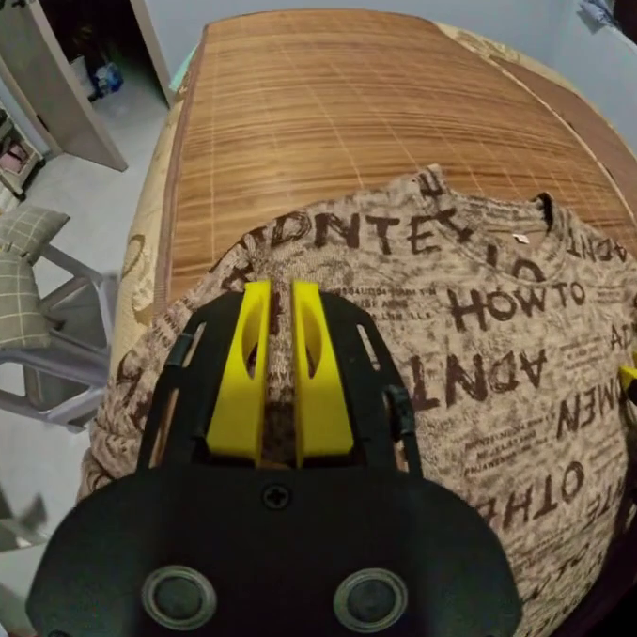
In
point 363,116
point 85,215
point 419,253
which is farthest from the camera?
point 85,215

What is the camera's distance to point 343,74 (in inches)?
13.03

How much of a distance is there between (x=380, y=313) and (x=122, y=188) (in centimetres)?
159.5

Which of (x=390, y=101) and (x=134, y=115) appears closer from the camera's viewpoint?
(x=390, y=101)

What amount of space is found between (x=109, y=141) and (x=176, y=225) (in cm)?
149.2

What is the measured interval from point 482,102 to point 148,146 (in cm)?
174.6

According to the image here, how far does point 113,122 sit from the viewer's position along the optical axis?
131.4 cm

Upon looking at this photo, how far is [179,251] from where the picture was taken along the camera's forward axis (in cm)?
20.7

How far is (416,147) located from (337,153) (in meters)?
0.103

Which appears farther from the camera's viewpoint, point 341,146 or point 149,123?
point 149,123

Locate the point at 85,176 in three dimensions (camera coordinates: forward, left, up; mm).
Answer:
(1121, 1501, 909)

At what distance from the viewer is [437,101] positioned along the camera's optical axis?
0.320 m

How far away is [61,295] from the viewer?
1.935 ft

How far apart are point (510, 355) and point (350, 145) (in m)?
0.268

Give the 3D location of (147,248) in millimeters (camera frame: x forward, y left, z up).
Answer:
(211, 161, 64)

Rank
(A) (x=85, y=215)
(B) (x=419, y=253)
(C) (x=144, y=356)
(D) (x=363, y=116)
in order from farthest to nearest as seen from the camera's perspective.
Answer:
(A) (x=85, y=215) > (D) (x=363, y=116) > (B) (x=419, y=253) > (C) (x=144, y=356)

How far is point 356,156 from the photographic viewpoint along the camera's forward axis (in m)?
0.256

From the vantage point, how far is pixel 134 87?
59.34 inches

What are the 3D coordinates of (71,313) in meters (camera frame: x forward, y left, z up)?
(0.756, 0.967, -0.008)

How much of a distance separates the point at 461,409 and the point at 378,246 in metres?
0.145

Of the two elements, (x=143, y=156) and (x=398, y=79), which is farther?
(x=143, y=156)

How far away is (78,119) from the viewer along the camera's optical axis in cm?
75.5

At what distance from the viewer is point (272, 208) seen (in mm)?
226
